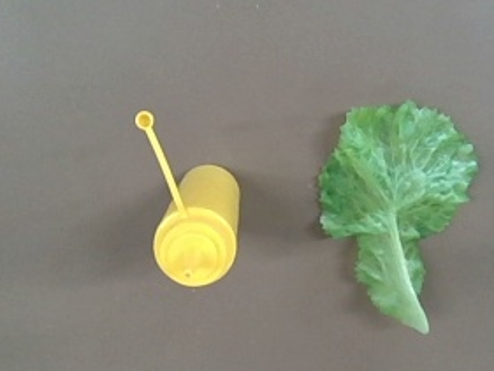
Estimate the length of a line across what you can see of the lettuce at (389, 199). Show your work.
Real size ≈ 13.9 cm
Edge pixels: (363, 284), (418, 108)
Size in the image = √((418 - 363)² + (284 - 108)²) = 184 px
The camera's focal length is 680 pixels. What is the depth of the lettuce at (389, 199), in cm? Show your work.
Depth = focal length · real size / size in the image = 680 · 13.9 / 184 = 51.4 cm
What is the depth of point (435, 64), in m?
0.504
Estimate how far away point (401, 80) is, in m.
0.506
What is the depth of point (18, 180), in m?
0.521
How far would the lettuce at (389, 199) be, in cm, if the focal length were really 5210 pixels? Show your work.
Depth = focal length · real size / size in the image = 5210 · 13.9 / 184 = 393.6 cm
